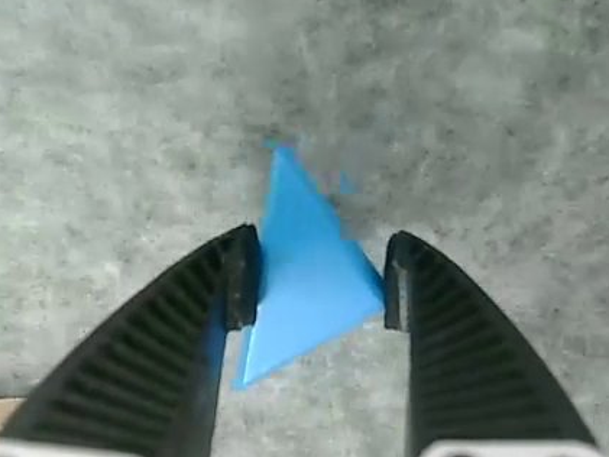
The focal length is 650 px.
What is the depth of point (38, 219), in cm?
13.6
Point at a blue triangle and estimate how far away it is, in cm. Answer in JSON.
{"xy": [304, 263], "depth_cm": 12.1}
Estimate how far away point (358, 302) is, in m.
0.121
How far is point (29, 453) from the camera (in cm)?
7.4
